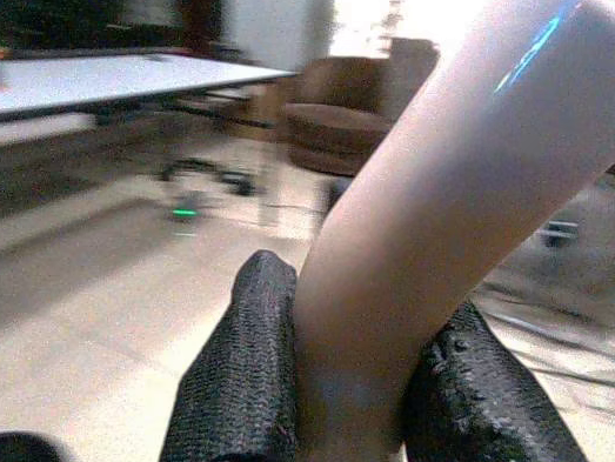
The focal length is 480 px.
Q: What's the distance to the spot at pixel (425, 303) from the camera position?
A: ~6.4 centimeters
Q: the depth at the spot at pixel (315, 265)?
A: ~7.3 centimeters
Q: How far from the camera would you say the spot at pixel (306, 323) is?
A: ~7.1 centimeters
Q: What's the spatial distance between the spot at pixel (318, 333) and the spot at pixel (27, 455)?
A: ~95.7 centimeters
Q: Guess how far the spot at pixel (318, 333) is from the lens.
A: ~6.9 centimeters
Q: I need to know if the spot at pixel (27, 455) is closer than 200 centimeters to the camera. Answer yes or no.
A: yes
